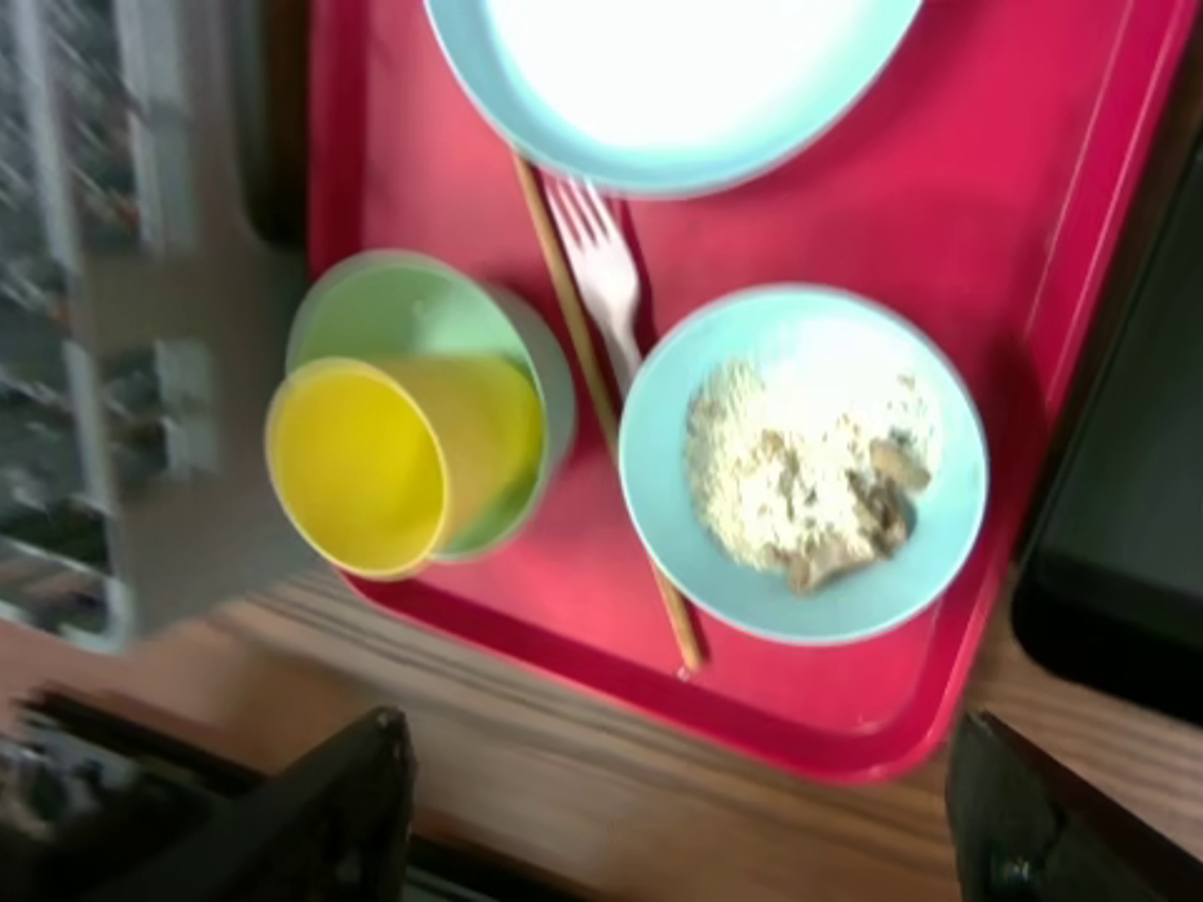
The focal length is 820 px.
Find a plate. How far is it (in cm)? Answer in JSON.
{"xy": [655, 96], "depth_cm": 28.5}
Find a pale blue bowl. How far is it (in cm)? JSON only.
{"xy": [818, 324], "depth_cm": 26.1}
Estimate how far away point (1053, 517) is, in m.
0.282
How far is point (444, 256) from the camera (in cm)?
33.7
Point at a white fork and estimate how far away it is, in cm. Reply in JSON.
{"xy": [582, 221], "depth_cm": 30.6}
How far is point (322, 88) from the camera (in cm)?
32.4
